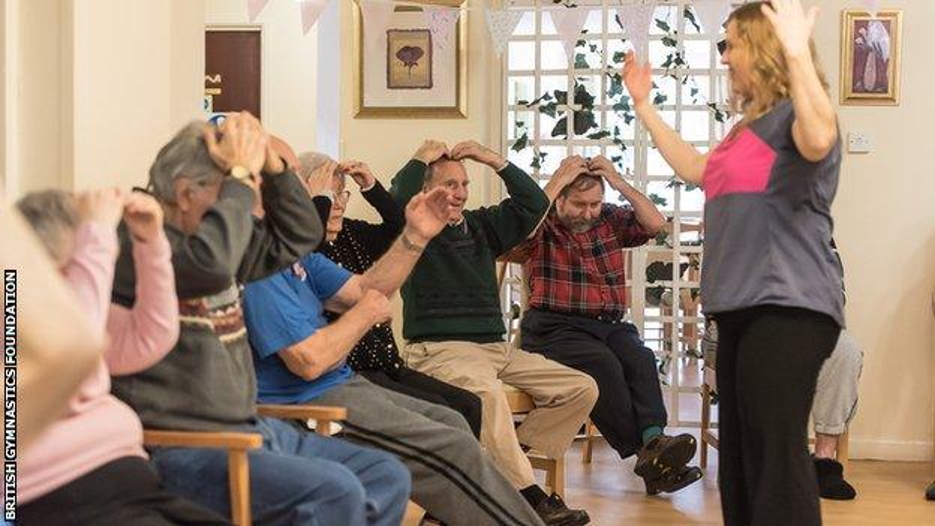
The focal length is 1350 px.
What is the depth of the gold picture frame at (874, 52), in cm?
546.9
